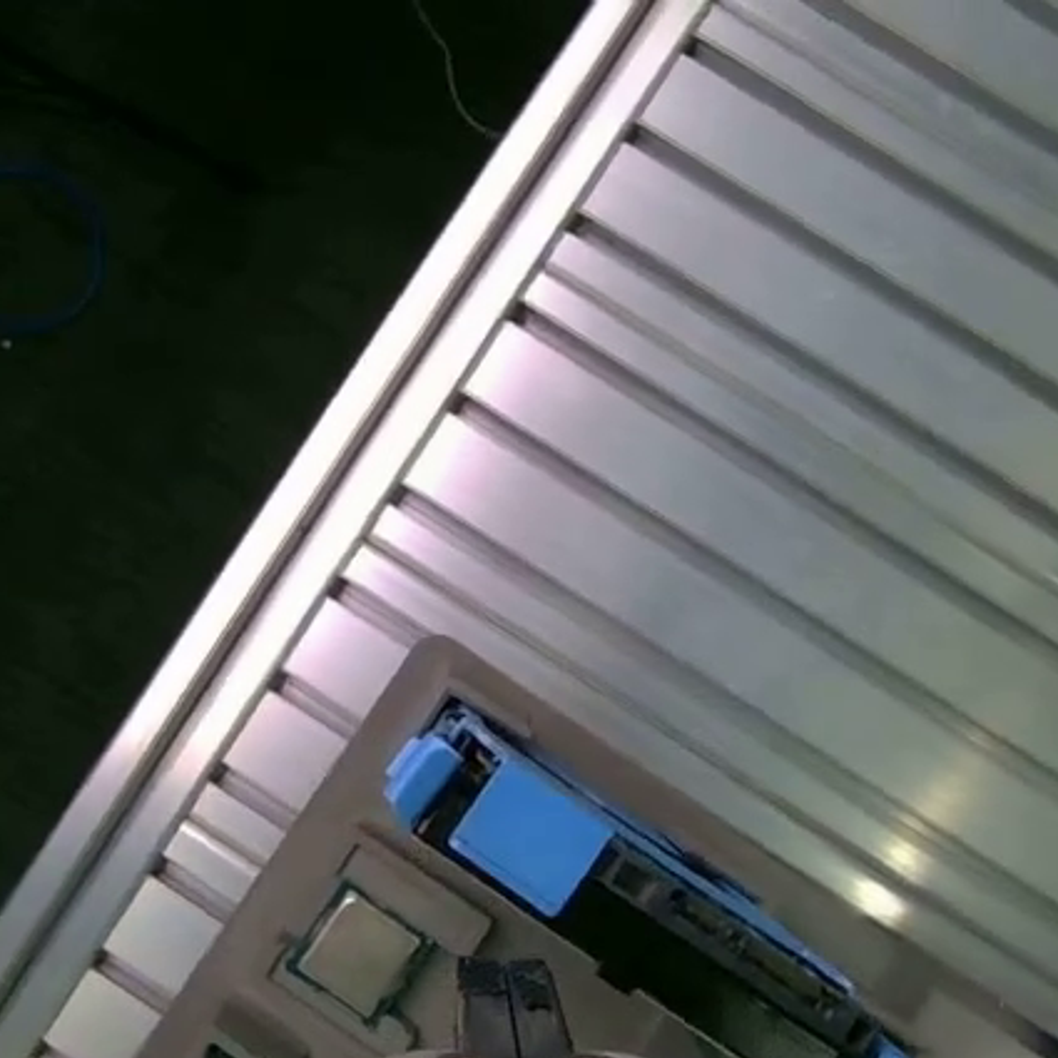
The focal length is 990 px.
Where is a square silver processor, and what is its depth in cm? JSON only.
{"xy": [359, 952], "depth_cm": 33.1}
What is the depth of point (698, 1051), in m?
0.336
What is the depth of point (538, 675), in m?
0.352
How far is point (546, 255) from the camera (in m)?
0.361
